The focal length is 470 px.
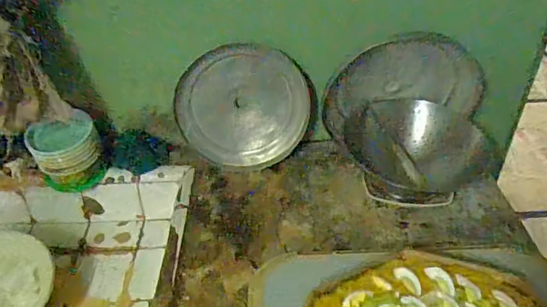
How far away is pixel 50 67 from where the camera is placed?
715 mm

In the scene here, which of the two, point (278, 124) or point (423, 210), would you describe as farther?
point (278, 124)

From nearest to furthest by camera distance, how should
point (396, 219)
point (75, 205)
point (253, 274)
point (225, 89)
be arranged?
point (253, 274)
point (396, 219)
point (225, 89)
point (75, 205)

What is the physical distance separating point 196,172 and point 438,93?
44.3 cm

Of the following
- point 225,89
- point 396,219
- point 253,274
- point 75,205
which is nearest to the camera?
point 253,274

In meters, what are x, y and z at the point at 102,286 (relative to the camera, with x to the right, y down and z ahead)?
(-0.291, 0.228, 0.798)

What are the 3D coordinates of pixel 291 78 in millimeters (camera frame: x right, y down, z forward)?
(33, -134, 842)

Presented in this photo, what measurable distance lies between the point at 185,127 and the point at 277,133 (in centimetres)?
16.7

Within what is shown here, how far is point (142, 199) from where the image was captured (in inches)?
35.50

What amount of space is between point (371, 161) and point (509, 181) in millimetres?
1242

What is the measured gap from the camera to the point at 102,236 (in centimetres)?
87.0

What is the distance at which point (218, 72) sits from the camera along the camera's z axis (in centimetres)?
82.5

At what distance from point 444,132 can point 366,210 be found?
18.9 centimetres

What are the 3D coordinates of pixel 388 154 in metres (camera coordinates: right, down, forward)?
(0.198, 0.002, 0.804)

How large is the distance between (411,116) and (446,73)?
0.091 meters

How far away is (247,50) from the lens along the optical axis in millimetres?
826

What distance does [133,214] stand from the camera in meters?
0.909

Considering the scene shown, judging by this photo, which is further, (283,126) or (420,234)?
(283,126)

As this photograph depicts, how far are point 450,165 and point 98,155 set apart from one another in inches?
24.08

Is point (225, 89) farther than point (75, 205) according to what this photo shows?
No

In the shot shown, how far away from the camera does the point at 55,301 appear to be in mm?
761

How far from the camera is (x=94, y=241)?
856 millimetres

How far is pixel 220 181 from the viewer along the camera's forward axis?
832 mm
